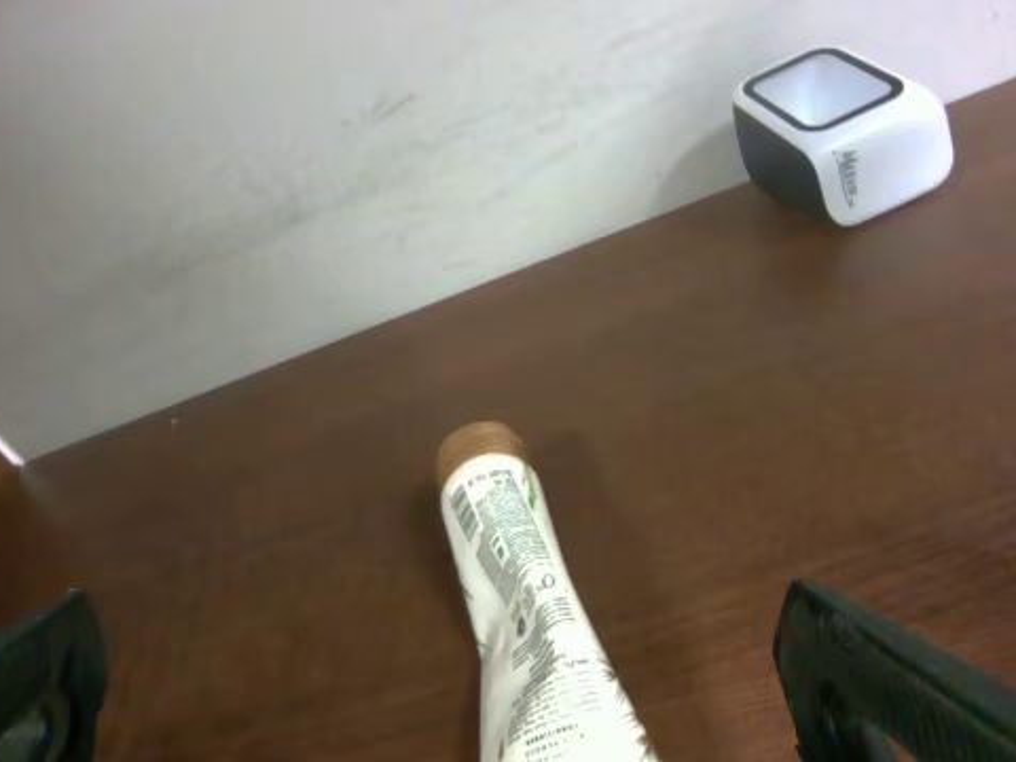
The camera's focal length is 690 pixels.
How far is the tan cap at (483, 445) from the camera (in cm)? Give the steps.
True span ≈ 4.1 cm
Edges: (437, 460), (516, 435)
Span in pixels = √((516 − 437)² + (460 − 435)²) = 83 px
Depth = focal length × true span ÷ span in pixels = 690 × 4.1 ÷ 83 = 34.1 cm
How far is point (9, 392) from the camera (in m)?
0.683
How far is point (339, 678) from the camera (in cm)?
31.7
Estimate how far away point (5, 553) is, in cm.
56.8
